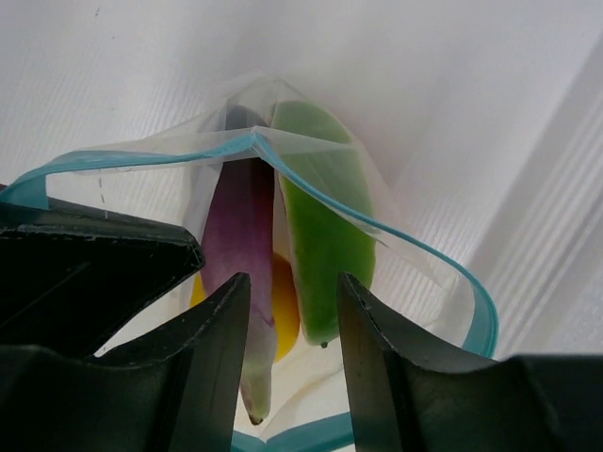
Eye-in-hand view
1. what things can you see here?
a sheer bag with trim, a green item, a purple item, a yellow-orange item, black gripper parts, a white surface
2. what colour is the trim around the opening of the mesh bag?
light blue
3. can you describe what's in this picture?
a black gripper is over an open see-through bag with blue edging, which holds what look like toy vegetables in purple, green and yellow-orange on a white surface.
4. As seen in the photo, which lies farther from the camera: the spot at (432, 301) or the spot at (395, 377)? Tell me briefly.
It's the spot at (432, 301).
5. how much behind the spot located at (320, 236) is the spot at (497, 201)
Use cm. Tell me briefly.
I'd say 6.0 cm.
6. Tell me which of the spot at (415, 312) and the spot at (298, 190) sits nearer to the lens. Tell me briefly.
The closer one is the spot at (298, 190).
